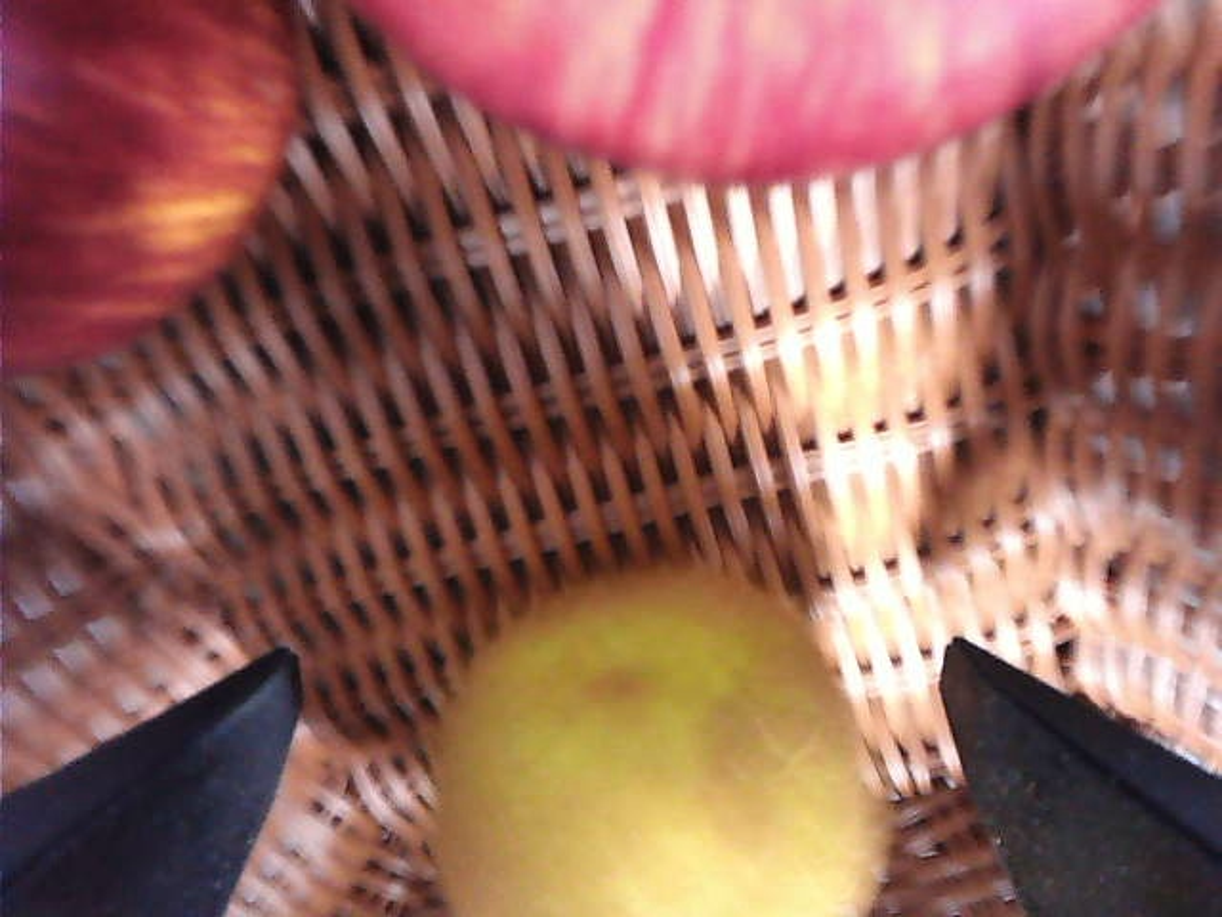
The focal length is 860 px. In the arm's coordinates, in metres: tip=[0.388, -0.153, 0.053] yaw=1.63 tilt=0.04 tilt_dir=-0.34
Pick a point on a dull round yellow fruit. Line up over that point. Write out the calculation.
Dull round yellow fruit: at (659, 767)
Going straight down, the gripper lands at: (632, 668)
Gap right in the picture ≈ 0.003 m
Gap up in the picture ≈ 0.008 m, ignoring height (the point only appears below the landing spot because of the viewpoint)
Picture right, in the arm's axes = (cos(yaw), sin(yaw)) = (cos(1.63), sin(1.63)) = (-0.059, 0.998)
Picture up, in the arm's axes = (-sin(yaw), cos(yaw)) = (-0.998, -0.059)
Move = gap right × picture right + gap up × picture up = 0.003 × (-0.059, 0.998) + 0.008 × (-0.998, -0.059) = (-0.008, 0.003) m
Goal = tip + move = (0.388, -0.153) + (-0.008, 0.003) = (0.380, -0.150) m
Length of the move = √((-0.008)² + 0.003²) = 0.009 m
Already lined up (within 0.02 m)? 0.009 < 0.02, so yes
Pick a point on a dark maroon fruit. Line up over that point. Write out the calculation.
Dark maroon fruit: at (115, 161)
Going straight down, the gripper lands at: (632, 668)
Gap right in the picture ≈ -0.040 m
Gap up in the picture ≈ 0.070 m
Picture right, in the arm's axes = (cos(yaw), sin(yaw)) = (cos(1.63), sin(1.63)) = (-0.059, 0.998)
Picture up, in the arm's axes = (-sin(yaw), cos(yaw)) = (-0.998, -0.059)
Move = gap right × picture right + gap up × picture up = -0.040 × (-0.059, 0.998) + 0.070 × (-0.998, -0.059) = (-0.068, -0.044) m
Goal = tip + move = (0.388, -0.153) + (-0.068, -0.044) = (0.320, -0.197) m
Length of the move = √((-0.068)² + (-0.044)²) = 0.081 m
Already lined up (within 0.02 m)? 0.081 ≥ 0.02, so no
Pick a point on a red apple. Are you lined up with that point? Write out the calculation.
Red apple: at (764, 65)
Going straight down, the gripper lands at: (632, 668)
Gap right in the picture ≈ 0.008 m
Gap up in the picture ≈ 0.077 m
Picture right, in the arm's axes = (cos(yaw), sin(yaw)) = (cos(1.63), sin(1.63)) = (-0.059, 0.998)
Picture up, in the arm's axes = (-sin(yaw), cos(yaw)) = (-0.998, -0.059)
Move = gap right × picture right + gap up × picture up = 0.008 × (-0.059, 0.998) + 0.077 × (-0.998, -0.059) = (-0.077, 0.003) m
Goal = tip + move = (0.388, -0.153) + (-0.077, 0.003) = (0.311, -0.150) m
Length of the move = √((-0.077)² + 0.003²) = 0.077 m
Lined up (within 0.02 m)? 0.077 ≥ 0.02, so no
